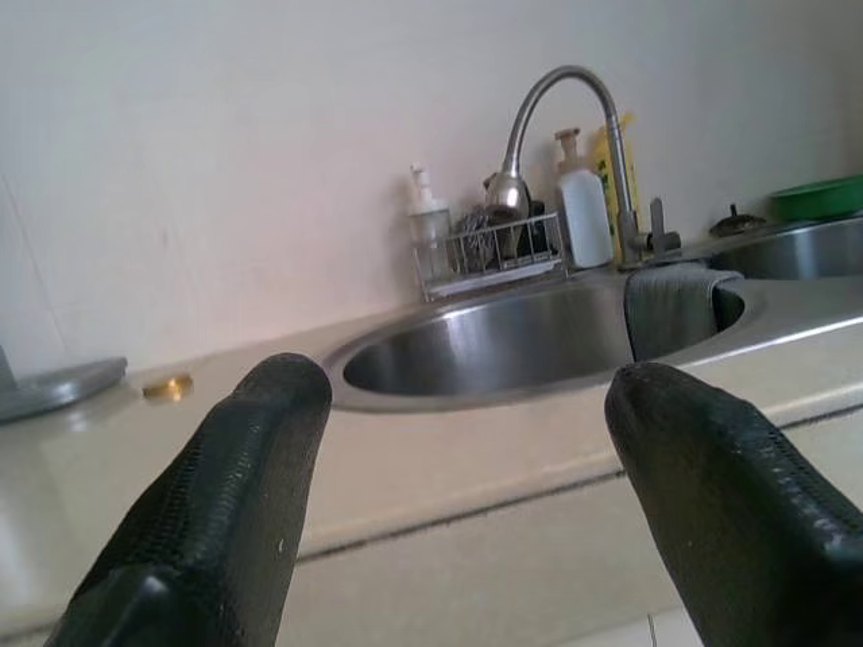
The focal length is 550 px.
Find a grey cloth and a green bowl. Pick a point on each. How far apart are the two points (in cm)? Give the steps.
Grey cloth: at (669, 297), depth ≈ 58.8 cm
Green bowl: at (831, 198), depth ≈ 75.0 cm
Offset in the image plane ≈ 32.9 cm
Depth offset = 75.0 − 58.8 = 16.2 cm
Distance = √(offset in the image plane² + depth offset²) = √(32.9² + 16.2²) = 36.7 cm
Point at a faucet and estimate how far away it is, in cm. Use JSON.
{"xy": [507, 198], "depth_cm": 52.8}
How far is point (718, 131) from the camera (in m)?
0.830
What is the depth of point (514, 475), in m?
0.236
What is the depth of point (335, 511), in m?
0.237
